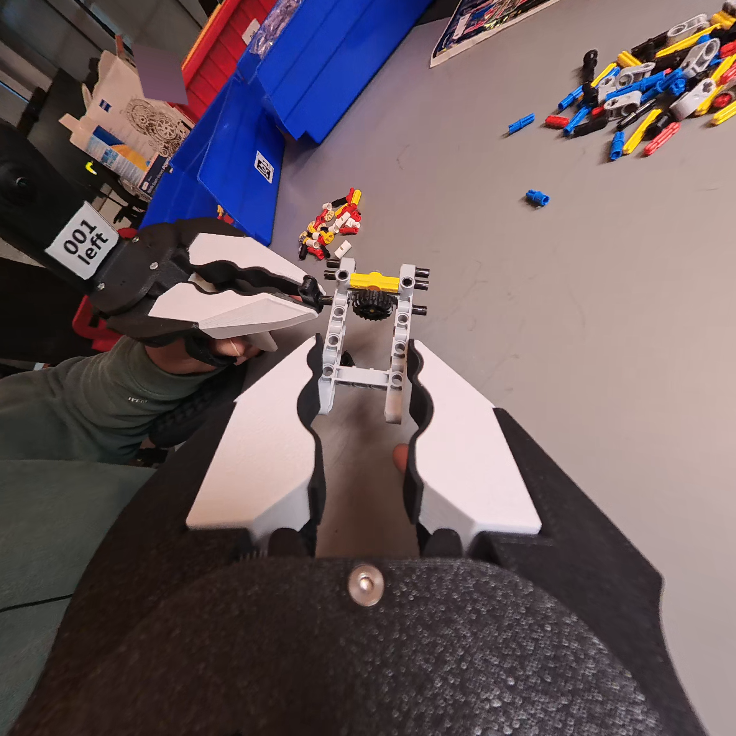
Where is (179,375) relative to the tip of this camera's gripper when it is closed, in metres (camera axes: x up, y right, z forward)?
(-0.021, -0.163, 0.113)

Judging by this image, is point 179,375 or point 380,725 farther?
point 179,375

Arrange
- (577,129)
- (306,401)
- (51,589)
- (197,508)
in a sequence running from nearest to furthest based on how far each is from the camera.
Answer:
(197,508), (306,401), (577,129), (51,589)

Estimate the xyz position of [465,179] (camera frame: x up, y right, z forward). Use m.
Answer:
(0.141, 0.072, 0.230)

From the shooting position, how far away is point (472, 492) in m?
0.068

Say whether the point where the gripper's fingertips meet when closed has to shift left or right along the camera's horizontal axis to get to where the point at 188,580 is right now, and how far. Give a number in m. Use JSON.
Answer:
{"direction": "left", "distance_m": 0.031}

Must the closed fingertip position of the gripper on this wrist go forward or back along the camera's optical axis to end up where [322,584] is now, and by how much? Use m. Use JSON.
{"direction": "back", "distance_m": 0.103}

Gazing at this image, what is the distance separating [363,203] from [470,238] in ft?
0.471

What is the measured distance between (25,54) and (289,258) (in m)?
6.983

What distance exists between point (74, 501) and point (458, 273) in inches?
14.08

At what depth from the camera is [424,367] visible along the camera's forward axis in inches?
4.37

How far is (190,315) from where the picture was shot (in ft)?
0.561

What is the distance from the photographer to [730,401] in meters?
0.108

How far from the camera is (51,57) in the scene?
13.659ft

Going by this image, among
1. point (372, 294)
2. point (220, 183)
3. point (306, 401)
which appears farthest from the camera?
point (220, 183)

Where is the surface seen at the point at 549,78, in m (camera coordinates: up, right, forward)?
(0.202, 0.126, 0.215)

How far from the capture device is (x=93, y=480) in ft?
0.934

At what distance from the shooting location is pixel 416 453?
7.7 cm

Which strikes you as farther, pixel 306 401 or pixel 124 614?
pixel 306 401

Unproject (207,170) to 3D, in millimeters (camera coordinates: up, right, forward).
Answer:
(215, -174, 335)

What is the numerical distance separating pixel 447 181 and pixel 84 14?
7088 mm

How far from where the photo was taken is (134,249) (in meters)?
0.207

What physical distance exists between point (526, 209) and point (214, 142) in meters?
0.363

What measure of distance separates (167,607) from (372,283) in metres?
0.135

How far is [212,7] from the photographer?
311.8 centimetres

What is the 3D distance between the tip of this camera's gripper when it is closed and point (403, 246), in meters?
0.127

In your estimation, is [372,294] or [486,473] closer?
[486,473]
